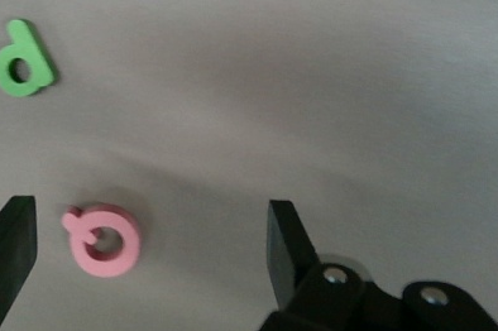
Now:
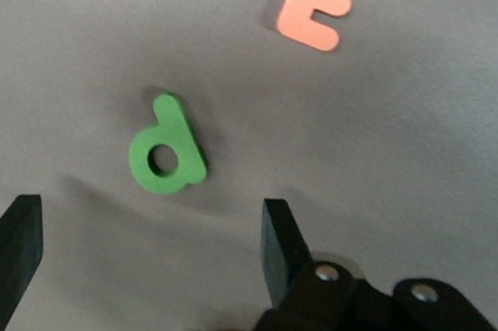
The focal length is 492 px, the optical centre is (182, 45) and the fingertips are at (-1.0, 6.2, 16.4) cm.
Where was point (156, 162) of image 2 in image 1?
[15, 72]
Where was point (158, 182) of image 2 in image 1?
[17, 87]
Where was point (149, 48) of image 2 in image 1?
out of view
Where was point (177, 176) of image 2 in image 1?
[31, 81]
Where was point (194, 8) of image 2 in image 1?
out of view
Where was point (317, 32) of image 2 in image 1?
out of view
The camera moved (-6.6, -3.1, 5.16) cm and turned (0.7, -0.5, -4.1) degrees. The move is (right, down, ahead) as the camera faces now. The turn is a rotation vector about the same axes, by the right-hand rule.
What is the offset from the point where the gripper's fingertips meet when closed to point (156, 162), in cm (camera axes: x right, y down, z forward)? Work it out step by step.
Same point in image 1: (15, 72)
Lens distortion: small
With the camera's turn undone = (15, 72) rotated by (-0.7, 0.5, 4.1) degrees = (18, 66)
Disparity in x = 18 - 156 = -138 px
Pixels from centre = 18 - 182 = -164 px
Depth = (focal length × move right - pixels from centre × move ahead) / disparity = (492 × (-6.6) - (-164) × 5.16) / (-138) = (-3247.2 - (-846.24)) / (-138) = -2400.96 / (-138) = 17.4 cm
Right of the camera = (x - centre x) × depth / focal length = (156 - 182) × 17.4 / 492 = -0.9 cm
Down from the camera = (y - centre y) × depth / focal length = (162 - 45) × 17.4 / 492 = 4.1 cm
From the fingertips = (right, down, depth) - fingertips = (-0.9, 4.1, 17.4) - (-1.0, 6.2, 16.4) = (0.1, -2.1, 1.0) cm
Between the fingers? no
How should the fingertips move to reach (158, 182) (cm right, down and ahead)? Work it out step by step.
Same point in image 1: (17, 87)
Lens distortion: small
With the camera's turn undone = (17, 87) rotated by (-0.7, 0.5, 4.1) degrees = (19, 81)
Disparity in x = 19 - 158 = -139 px
Pixels from centre = 19 - 182 = -163 px
Depth = (focal length × move right - pixels from centre × move ahead) / disparity = (492 × (-6.6) - (-163) × 5.16) / (-139) = (-3247.2 - (-841.08)) / (-139) = -2406.12 / (-139) = 17.3 cm
Right of the camera = (x - centre x) × depth / focal length = (158 - 182) × 17.3 / 492 = -0.8 cm
Down from the camera = (y - centre y) × depth / focal length = (182 - 45) × 17.3 / 492 = 4.8 cm
From the fingertips = (right, down, depth) - fingertips = (-0.8, 4.8, 17.3) - (-1.0, 6.2, 16.4) = (0.2, -1.4, 0.9) cm
Between the fingers? maybe
